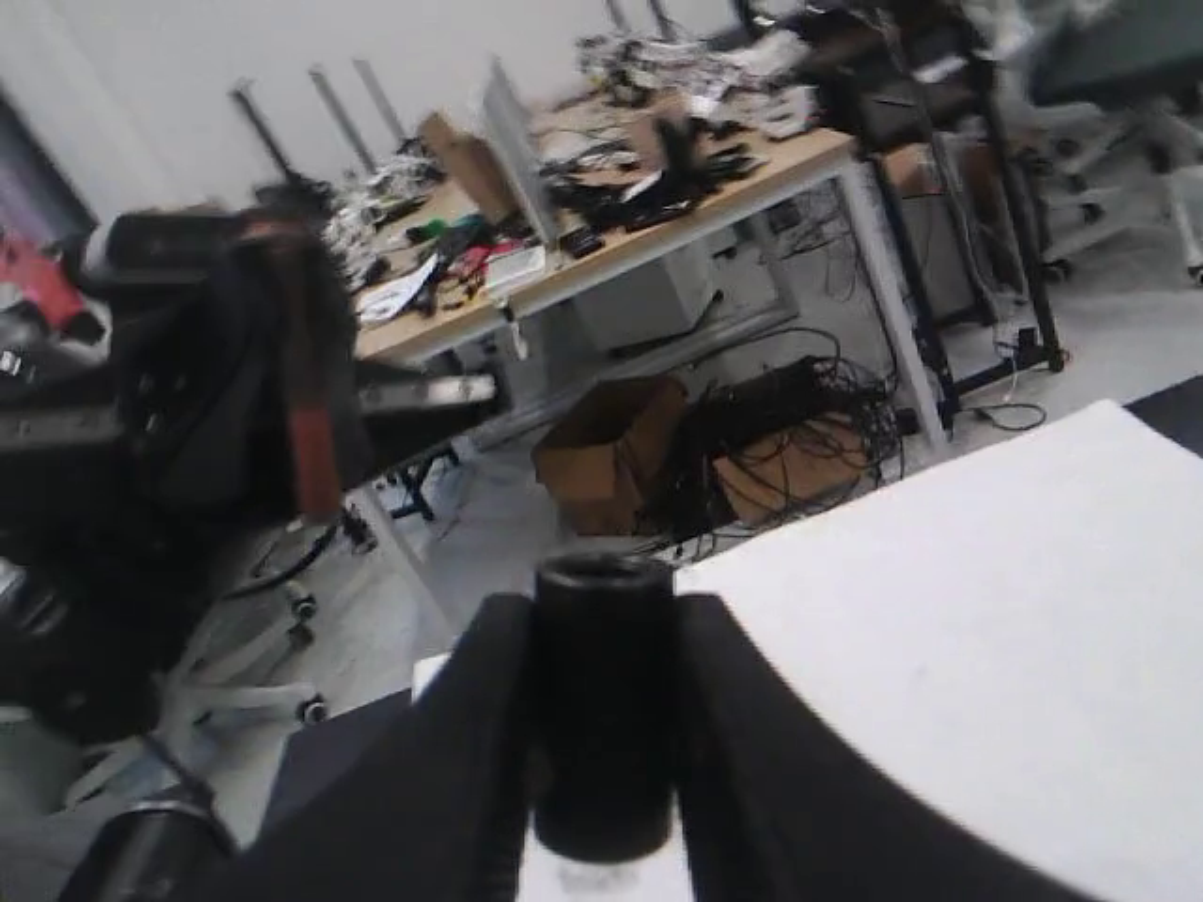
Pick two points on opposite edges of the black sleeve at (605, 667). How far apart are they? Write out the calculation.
Actual size ≈ 3.5 cm
Endpoints: (602, 552), (611, 862)
Apparent size = √((611 - 602)² + (862 - 552)²) = 310 px
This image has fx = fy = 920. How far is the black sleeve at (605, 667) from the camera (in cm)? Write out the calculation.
Depth = focal length · actual size / apparent size = 920 · 3.5 / 310 = 10.4 cm
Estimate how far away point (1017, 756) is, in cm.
49.0
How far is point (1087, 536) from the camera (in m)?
0.607
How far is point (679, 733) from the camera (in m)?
0.108
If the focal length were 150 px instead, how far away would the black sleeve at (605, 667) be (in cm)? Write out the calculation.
Depth = focal length · actual size / apparent size = 150 · 3.5 / 310 = 1.7 cm
